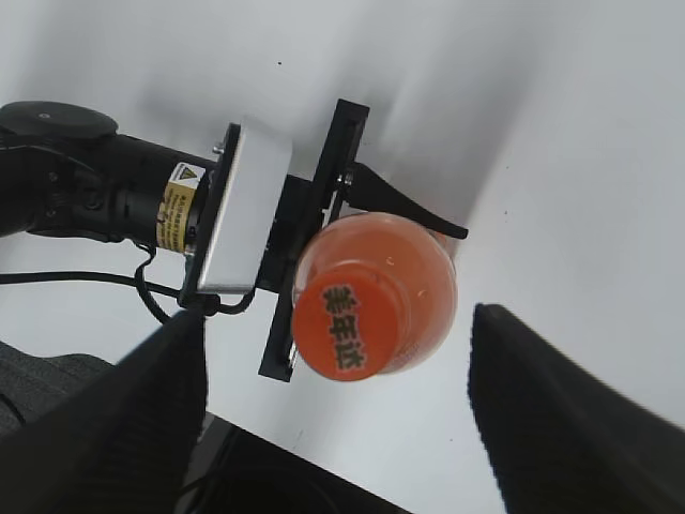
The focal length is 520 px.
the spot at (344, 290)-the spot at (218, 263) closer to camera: the spot at (344, 290)
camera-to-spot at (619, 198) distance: 34 centimetres
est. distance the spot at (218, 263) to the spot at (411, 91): 21 centimetres
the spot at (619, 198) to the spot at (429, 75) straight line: 15 centimetres
